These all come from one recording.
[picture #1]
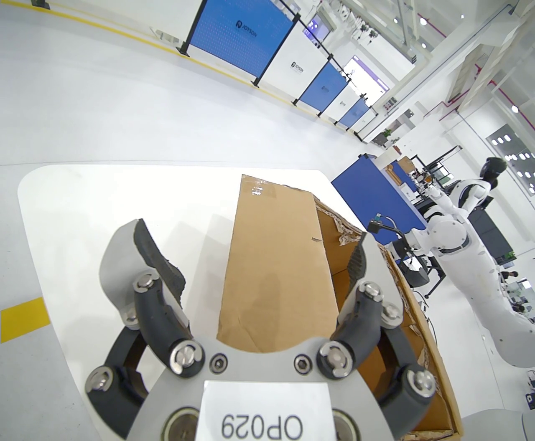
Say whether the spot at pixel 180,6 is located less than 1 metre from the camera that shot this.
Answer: no
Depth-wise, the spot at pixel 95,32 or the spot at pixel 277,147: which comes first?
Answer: spot at pixel 95,32
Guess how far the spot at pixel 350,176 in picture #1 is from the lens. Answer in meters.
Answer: 1.16
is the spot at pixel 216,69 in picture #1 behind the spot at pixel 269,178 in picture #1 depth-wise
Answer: yes
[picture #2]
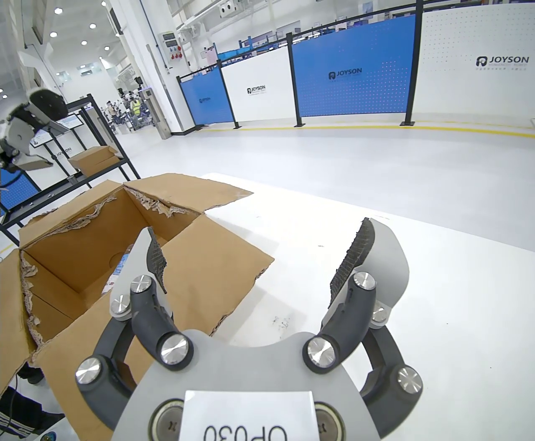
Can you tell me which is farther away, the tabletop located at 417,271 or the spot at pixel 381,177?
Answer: spot at pixel 381,177
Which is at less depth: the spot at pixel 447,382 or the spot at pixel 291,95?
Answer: spot at pixel 447,382
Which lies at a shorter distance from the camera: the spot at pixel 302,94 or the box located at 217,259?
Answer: box located at 217,259
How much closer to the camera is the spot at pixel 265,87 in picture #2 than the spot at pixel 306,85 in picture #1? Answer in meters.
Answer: 1.01
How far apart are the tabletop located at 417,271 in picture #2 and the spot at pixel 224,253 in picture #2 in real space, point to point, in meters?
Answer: 0.31
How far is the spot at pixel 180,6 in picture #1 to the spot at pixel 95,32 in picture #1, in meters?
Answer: 0.96
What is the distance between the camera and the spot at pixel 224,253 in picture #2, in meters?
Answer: 0.25
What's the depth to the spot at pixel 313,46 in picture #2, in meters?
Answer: 2.24
